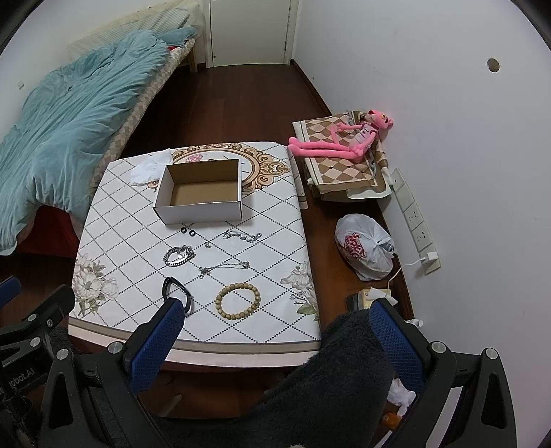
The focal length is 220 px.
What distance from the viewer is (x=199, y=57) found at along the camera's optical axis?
180.3cm

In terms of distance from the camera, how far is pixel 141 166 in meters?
0.535

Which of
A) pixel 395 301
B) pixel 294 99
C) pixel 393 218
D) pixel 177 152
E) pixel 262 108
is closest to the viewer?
pixel 177 152

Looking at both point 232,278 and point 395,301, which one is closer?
point 232,278

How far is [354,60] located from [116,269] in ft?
4.541

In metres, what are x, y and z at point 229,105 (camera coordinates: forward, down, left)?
(1.490, -0.908, 0.345)

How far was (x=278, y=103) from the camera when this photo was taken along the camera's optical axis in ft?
5.050

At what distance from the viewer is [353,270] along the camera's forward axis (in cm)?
89.8

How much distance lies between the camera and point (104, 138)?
1.759 ft

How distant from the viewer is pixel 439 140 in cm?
54.3

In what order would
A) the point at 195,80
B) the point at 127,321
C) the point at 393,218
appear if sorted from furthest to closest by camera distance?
the point at 195,80 → the point at 393,218 → the point at 127,321

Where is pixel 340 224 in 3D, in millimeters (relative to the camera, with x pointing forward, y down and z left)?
(923, -2, -276)

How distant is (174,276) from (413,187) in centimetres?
83.6

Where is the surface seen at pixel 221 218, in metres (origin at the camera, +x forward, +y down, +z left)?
(0.460, -0.013, 0.115)

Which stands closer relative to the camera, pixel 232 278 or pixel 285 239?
pixel 232 278

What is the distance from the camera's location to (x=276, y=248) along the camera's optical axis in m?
0.448

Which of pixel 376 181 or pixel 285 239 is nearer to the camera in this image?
pixel 285 239

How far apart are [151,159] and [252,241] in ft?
1.285

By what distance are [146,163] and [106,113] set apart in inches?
12.73

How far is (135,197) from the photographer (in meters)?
0.489

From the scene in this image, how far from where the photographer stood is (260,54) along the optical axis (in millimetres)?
1911

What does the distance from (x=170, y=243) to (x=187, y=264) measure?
0.208ft

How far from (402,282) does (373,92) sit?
887 millimetres
